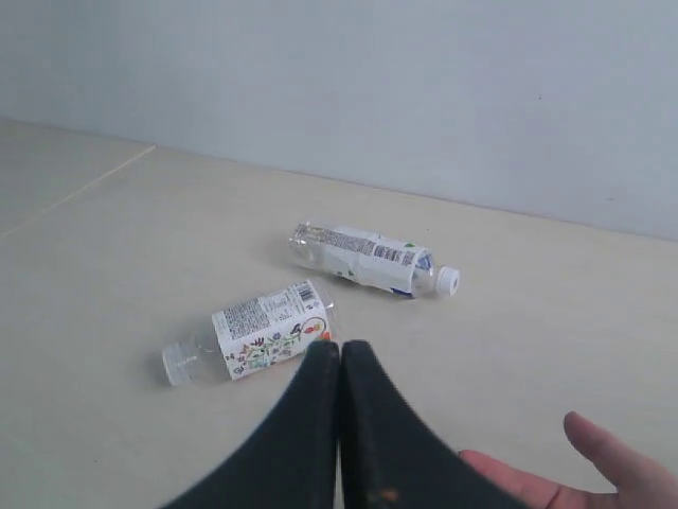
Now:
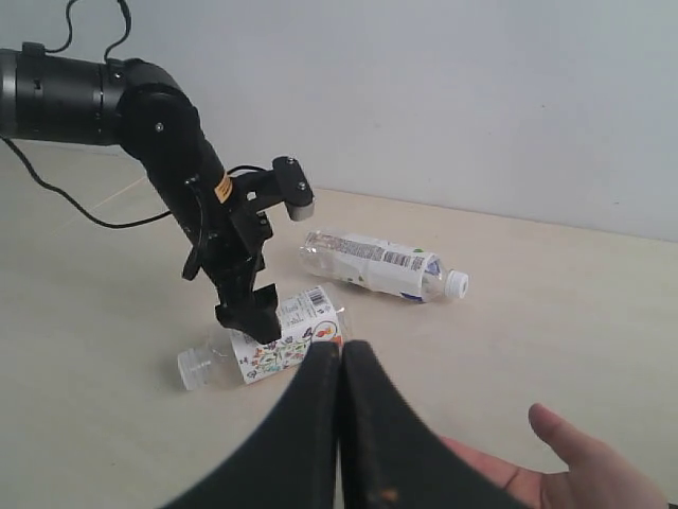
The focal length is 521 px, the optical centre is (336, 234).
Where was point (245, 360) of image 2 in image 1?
[231, 356]
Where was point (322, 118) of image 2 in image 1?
[313, 105]
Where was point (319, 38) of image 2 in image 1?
[311, 23]
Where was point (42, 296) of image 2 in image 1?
[23, 284]
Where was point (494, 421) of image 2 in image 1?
[483, 422]
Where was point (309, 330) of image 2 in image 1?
[298, 326]
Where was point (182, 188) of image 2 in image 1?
moved
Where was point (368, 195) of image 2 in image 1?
[359, 185]
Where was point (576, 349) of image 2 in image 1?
[567, 348]
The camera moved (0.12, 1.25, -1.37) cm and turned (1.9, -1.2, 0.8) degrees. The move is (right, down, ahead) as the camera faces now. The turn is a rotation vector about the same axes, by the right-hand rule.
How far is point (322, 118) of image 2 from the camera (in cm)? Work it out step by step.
Same point in image 1: (313, 105)
Lens distortion: small
Without the rotation = (313, 105) rotated by (-1.9, 1.2, -0.8) degrees = (322, 124)
Disparity in y = 124 - 118 = 6 px, too small to triangulate
Estimated depth ≈ 81.3 cm
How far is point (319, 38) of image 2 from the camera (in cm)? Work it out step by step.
Same point in image 1: (311, 23)
Lens distortion: small
Without the rotation = (311, 23) rotated by (-1.9, 1.2, -0.8) degrees = (319, 43)
Disparity in y = 43 - 38 = 5 px, too small to triangulate
Estimated depth ≈ 73.1 cm
